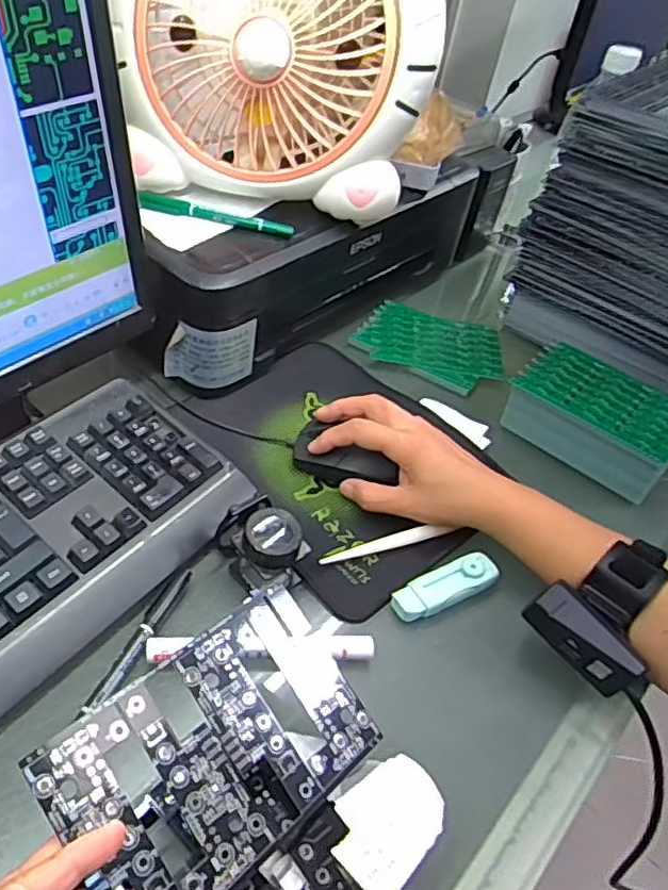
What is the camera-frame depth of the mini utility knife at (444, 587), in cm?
46.3
